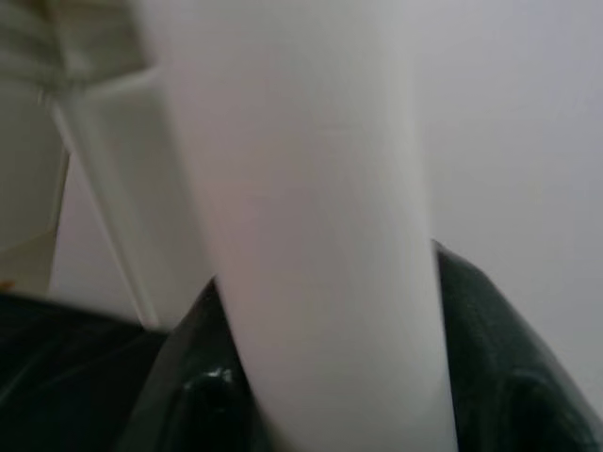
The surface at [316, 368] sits 2 inches from the camera.
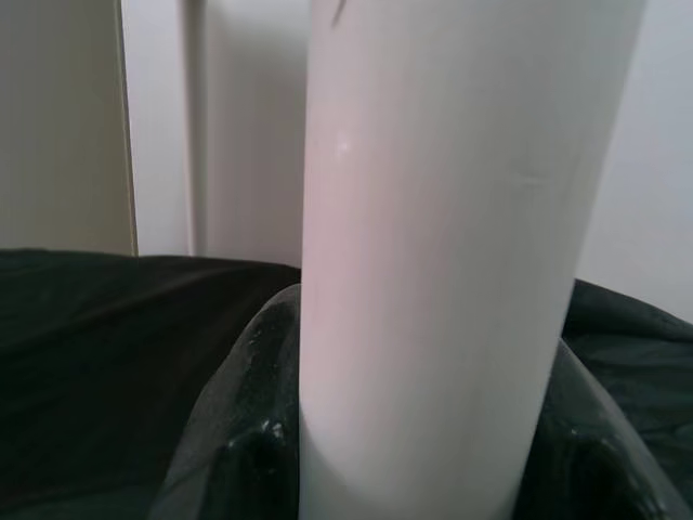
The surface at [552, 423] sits 2 inches from the camera.
